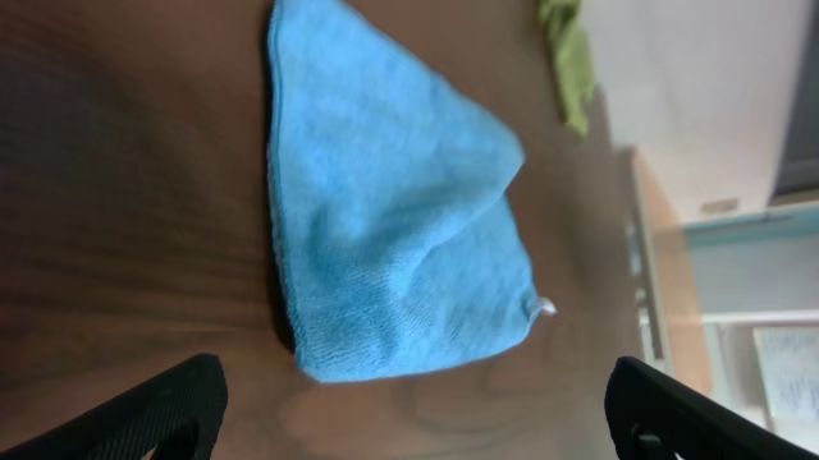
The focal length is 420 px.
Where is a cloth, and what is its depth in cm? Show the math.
Position in the image: (393, 159)
Edge pixels: (379, 32), (417, 372)
Apparent size = √((417 − 379)² + (372 − 32)²) = 342 px
Physical size ≈ 22.2 cm
Depth = focal length × physical size / apparent size = 420 × 22.2 / 342 = 27.3 cm
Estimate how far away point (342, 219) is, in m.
0.224
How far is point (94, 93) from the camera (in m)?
0.143
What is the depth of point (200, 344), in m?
0.159
